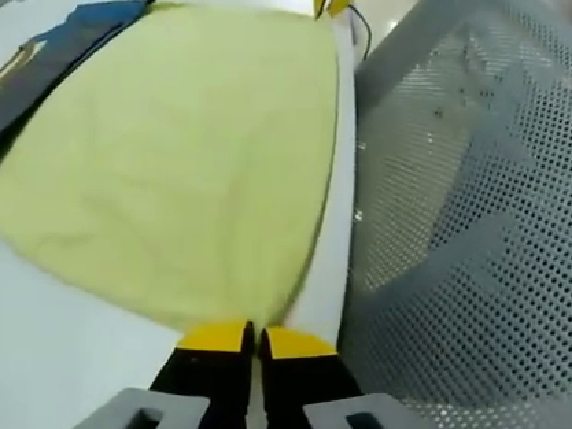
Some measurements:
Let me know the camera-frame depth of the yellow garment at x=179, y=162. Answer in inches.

6.6 inches.

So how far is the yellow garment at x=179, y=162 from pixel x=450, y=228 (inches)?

6.2 inches.

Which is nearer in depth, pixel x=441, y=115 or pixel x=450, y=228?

Pixel x=450, y=228.

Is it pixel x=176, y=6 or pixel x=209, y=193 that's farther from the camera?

Pixel x=176, y=6.

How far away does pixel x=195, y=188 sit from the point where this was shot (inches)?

6.3 inches.

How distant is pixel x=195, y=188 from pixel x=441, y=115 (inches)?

6.1 inches.

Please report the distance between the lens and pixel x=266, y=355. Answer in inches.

3.7 inches.

